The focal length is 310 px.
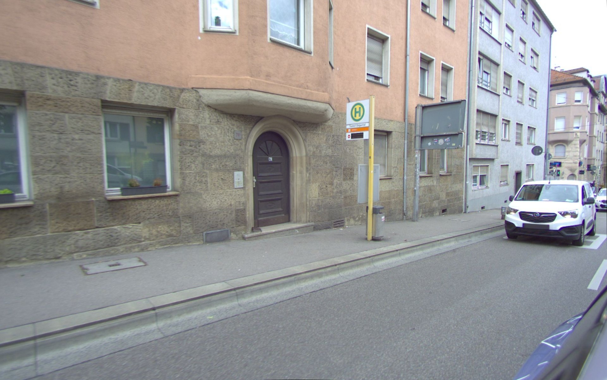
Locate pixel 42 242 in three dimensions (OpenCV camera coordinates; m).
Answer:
(-3.79, 0.80, 4.62)

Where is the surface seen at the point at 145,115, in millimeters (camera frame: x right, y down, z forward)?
(-2856, -1261, 5816)

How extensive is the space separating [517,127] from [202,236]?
72.6 feet

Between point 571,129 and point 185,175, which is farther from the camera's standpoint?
point 571,129

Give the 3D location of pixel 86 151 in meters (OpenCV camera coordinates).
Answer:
(-3.36, -0.52, 4.95)

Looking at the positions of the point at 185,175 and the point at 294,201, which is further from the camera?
the point at 294,201

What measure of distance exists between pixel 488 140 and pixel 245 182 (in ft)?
50.4

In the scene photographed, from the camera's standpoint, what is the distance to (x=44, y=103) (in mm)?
4578

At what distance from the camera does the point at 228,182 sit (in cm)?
662

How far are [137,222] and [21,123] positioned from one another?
2.18 meters

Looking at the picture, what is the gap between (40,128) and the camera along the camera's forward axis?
456cm

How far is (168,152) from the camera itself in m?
6.10

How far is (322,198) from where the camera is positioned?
337 inches

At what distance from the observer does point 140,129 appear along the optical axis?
580cm

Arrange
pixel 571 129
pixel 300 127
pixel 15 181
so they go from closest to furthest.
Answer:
1. pixel 15 181
2. pixel 300 127
3. pixel 571 129

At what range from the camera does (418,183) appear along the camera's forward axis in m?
11.2

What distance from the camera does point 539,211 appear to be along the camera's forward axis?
8.72m

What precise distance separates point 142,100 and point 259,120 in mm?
2395

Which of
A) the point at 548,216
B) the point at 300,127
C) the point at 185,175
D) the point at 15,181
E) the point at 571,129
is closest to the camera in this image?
the point at 15,181

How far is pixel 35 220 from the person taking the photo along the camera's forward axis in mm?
4572

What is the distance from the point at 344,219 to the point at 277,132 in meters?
3.22

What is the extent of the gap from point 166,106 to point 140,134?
0.69 metres

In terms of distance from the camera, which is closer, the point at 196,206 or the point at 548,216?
the point at 196,206
